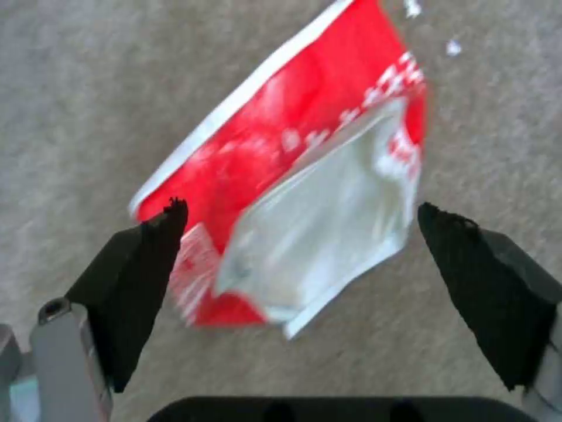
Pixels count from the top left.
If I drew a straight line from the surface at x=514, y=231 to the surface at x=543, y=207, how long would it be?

0.019 m

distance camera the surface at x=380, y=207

0.149 m

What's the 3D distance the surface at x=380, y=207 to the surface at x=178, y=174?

0.111 m

